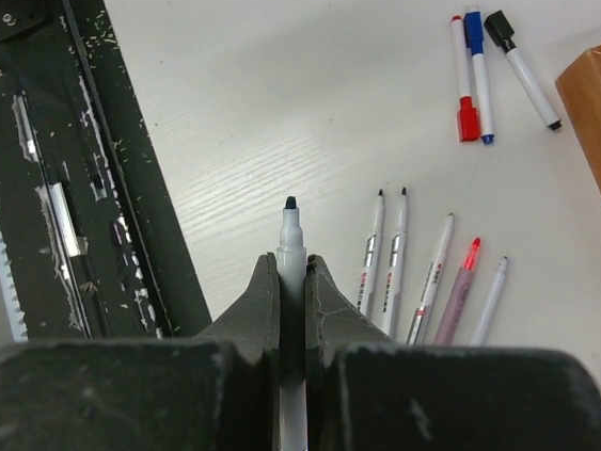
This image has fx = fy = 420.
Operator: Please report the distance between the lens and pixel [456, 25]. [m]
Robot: 0.329m
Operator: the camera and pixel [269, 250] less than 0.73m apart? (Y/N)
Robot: Y
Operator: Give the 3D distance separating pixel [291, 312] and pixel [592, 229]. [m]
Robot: 0.301m
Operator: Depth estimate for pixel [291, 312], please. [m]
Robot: 0.093m
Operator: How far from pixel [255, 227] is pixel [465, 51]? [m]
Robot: 0.220m
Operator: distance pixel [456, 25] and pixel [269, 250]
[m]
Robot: 0.235m
